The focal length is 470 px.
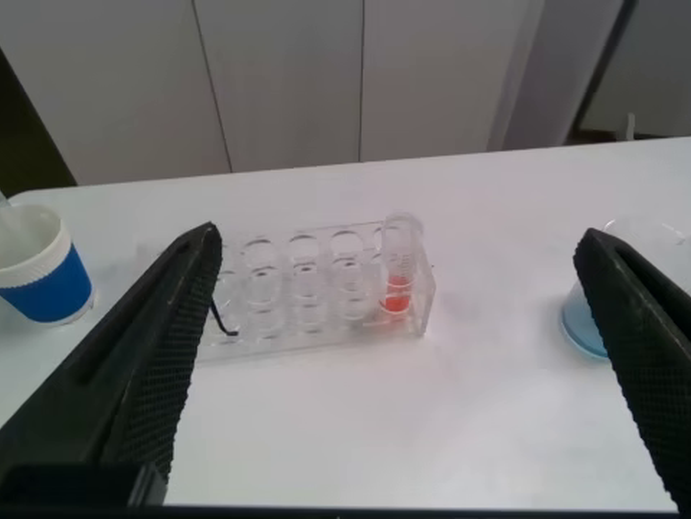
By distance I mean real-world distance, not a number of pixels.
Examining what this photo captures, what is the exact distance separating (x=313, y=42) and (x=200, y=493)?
3.619 feet

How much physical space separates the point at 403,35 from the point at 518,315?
905 mm

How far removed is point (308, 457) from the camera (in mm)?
348

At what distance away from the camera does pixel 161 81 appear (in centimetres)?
115.0

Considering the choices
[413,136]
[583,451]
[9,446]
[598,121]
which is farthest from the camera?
[598,121]

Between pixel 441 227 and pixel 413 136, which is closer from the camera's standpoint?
pixel 441 227

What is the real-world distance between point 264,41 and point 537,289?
0.985 metres

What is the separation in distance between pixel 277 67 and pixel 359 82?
225 mm

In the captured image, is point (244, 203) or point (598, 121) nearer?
point (244, 203)

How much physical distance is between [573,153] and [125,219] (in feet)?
1.772

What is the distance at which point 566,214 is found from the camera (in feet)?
1.679

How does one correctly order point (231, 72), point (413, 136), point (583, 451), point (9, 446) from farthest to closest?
point (413, 136), point (231, 72), point (583, 451), point (9, 446)

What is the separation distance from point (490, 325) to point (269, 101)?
1.040 metres

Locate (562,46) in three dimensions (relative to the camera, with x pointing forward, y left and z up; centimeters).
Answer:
(114.1, -54.1, 53.1)

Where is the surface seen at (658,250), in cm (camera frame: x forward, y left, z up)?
(34.9, -24.0, 0.7)

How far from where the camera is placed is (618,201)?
52.6 cm

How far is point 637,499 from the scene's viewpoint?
328 millimetres

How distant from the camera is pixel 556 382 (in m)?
0.385

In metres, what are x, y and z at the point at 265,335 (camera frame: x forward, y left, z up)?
(0.392, 0.067, -0.063)

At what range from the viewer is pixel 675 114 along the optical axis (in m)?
1.625

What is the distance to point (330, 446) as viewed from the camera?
0.353 metres

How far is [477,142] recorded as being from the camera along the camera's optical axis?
3.916ft
